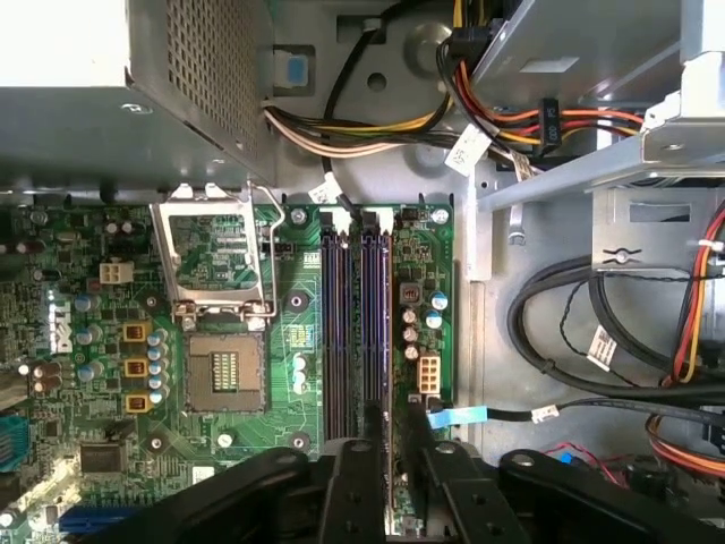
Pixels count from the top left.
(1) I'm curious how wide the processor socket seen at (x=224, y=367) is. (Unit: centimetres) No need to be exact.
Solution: ~4 cm
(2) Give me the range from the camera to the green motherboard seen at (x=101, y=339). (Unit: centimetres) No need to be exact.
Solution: ~23 cm
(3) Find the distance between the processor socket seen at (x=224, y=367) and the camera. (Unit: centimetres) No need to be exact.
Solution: ~23 cm
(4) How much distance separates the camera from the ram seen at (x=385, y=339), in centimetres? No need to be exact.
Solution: ~22 cm
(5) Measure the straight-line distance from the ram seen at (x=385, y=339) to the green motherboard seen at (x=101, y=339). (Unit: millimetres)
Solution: ~149 mm
